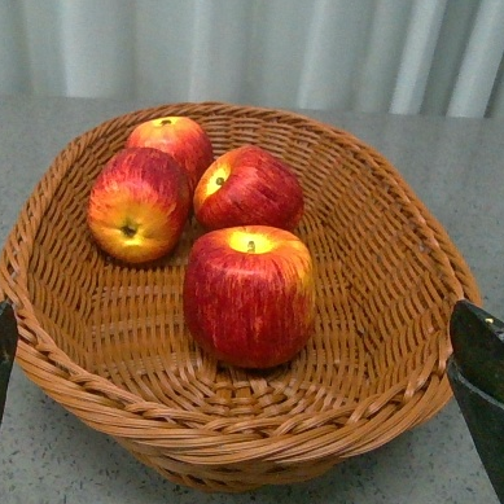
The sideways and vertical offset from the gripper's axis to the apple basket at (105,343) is 4.7cm to the left and 13.5cm down.
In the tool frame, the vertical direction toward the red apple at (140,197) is down.
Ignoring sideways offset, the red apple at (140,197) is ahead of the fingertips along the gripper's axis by 19.2cm.
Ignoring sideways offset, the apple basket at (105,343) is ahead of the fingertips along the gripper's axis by 12.4cm.
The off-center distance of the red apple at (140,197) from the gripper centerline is 3.1cm to the left.
